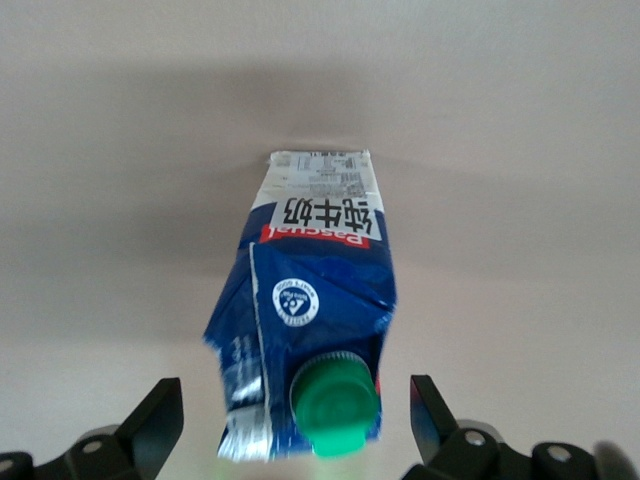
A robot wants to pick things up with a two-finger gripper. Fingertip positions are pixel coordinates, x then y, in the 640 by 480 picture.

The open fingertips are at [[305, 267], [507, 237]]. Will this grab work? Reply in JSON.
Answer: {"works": false, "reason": "finger_hits_object"}

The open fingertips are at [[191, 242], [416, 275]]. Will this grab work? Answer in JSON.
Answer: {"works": false, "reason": "slips"}

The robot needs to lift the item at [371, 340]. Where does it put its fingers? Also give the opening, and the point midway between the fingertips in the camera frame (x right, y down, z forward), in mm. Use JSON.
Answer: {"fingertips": [[182, 337], [409, 350]], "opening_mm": 87, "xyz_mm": [-10, 39, 148]}

